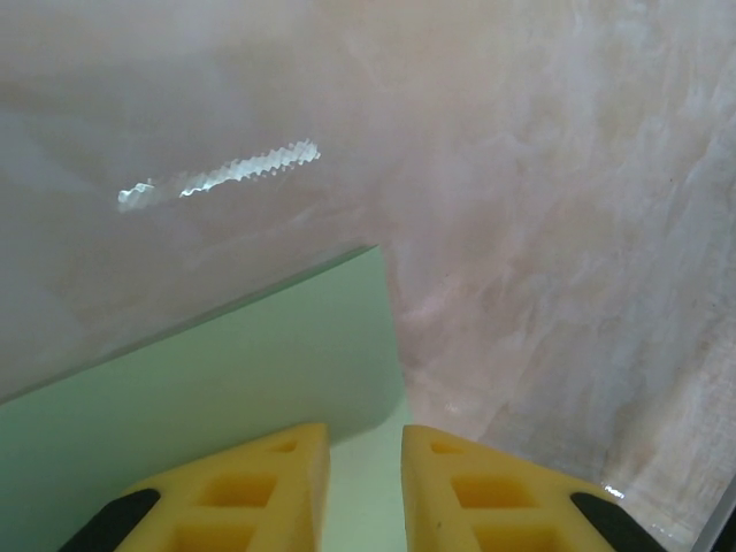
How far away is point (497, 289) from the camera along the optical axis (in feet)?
0.397

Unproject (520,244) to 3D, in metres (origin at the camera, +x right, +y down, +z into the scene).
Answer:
(0.044, -0.010, 0.124)

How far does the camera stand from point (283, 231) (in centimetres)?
8.0

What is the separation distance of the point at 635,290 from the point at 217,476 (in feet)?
0.558

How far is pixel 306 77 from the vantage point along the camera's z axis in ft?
0.253

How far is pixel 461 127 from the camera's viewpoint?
0.102 metres

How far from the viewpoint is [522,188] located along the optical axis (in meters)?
0.119

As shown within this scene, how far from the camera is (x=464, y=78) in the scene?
9.9 cm

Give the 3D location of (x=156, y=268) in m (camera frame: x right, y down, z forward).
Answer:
(-0.031, -0.002, 0.069)

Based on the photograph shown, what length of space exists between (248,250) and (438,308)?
0.051 metres

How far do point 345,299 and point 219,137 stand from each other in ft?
0.125

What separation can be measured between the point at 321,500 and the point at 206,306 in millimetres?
45

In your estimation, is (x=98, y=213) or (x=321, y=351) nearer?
(x=98, y=213)

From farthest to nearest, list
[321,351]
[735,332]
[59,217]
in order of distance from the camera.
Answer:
[735,332] > [321,351] > [59,217]

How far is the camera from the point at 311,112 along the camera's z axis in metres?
0.079

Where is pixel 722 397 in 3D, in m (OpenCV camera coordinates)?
(0.237, 0.077, 0.293)

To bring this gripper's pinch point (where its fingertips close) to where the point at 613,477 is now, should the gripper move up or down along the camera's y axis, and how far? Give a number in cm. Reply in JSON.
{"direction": "down", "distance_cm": 5.4}

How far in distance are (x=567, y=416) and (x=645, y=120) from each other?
107 mm

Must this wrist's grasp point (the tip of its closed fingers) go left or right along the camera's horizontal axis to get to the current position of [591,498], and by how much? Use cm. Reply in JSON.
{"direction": "right", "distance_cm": 3.1}

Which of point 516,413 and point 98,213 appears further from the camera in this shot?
point 516,413

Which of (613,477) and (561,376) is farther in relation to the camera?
(613,477)

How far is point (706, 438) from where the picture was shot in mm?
288

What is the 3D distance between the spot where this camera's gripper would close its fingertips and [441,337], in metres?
0.033

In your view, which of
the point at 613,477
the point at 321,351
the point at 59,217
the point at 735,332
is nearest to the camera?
the point at 59,217

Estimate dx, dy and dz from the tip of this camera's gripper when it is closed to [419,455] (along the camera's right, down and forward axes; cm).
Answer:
(0.9, -0.5, -1.8)

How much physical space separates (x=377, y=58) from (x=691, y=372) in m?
0.253

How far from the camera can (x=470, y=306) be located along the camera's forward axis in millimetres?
116
